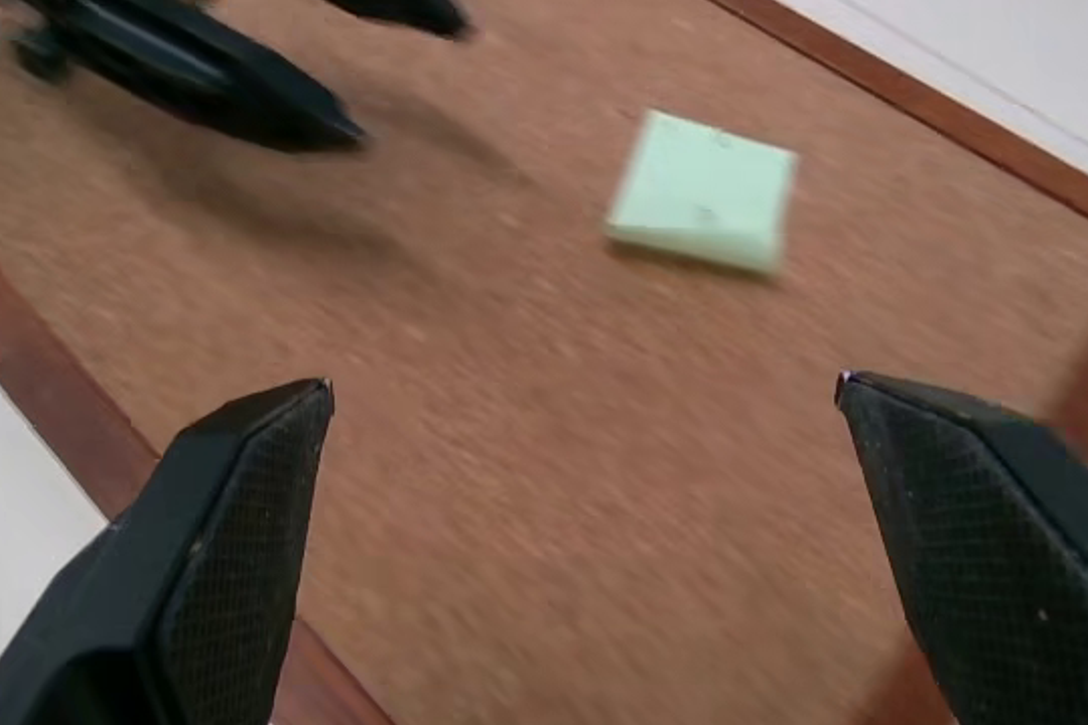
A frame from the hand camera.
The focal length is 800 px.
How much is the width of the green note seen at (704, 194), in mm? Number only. 52
